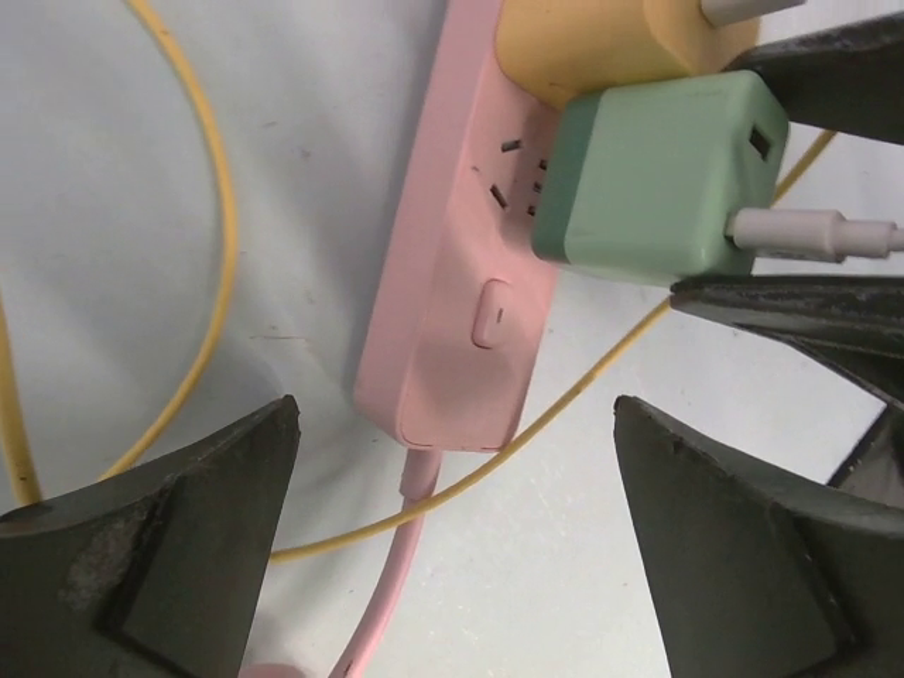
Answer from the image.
Prompt: Which half of a mirrored copy of this photo contains the green charger cube at pixel <654, 163>, right or left?
Response: left

Prompt: Which side of the pink power strip, right or left from the camera's view, can a gripper come in from sideways with no risk of bumping the green charger cube at pixel <654, 163>?
Response: left

